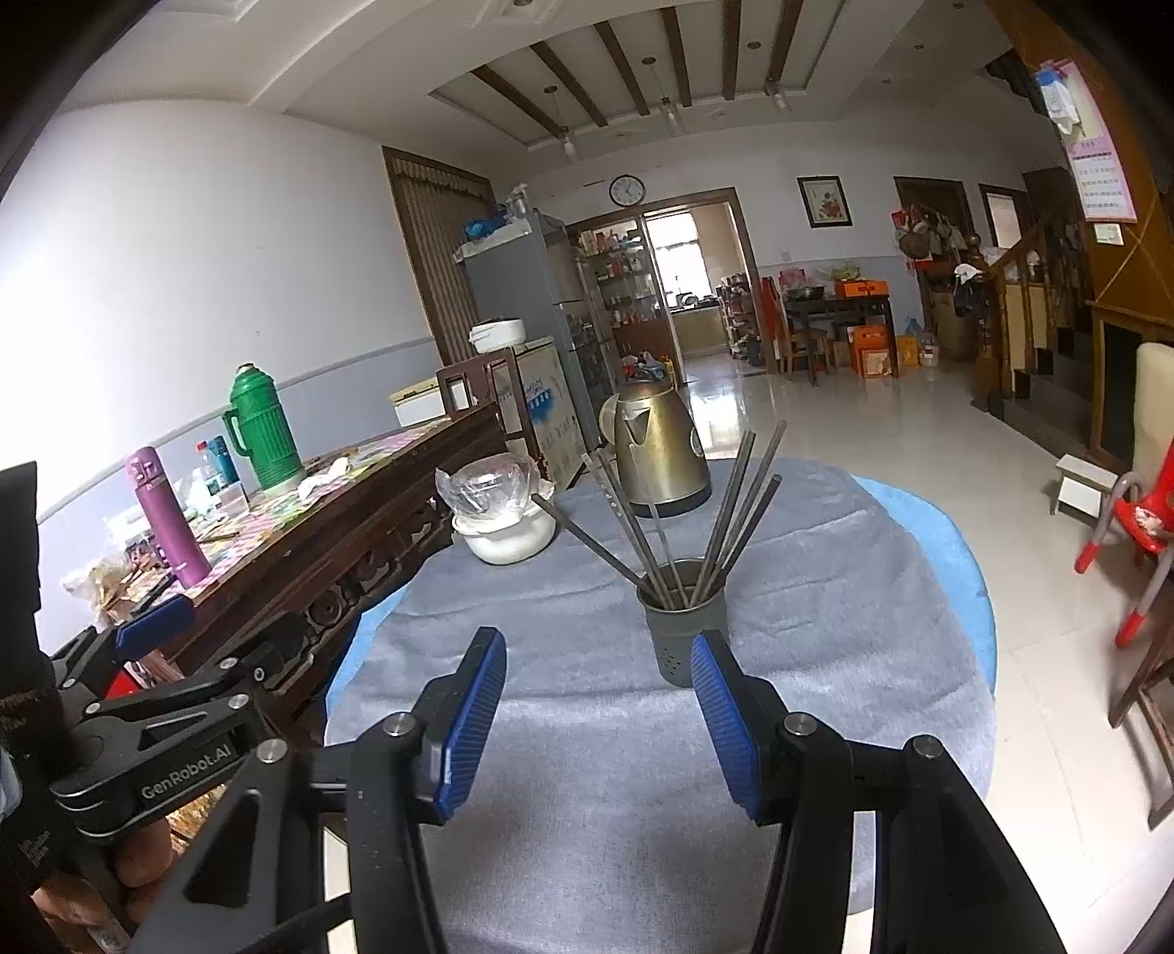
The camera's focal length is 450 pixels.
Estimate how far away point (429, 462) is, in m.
0.907
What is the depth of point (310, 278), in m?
1.597
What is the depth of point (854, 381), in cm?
336.6
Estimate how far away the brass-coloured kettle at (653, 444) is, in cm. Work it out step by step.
Physical size ≈ 22.8 cm
Opposite edges: (632, 383), (679, 514)
Size in the image = √((679 - 632)² + (514 - 383)²) = 139 px
Distance = focal length · physical size / size in the image = 450 · 22.8 / 139 = 73.8 cm
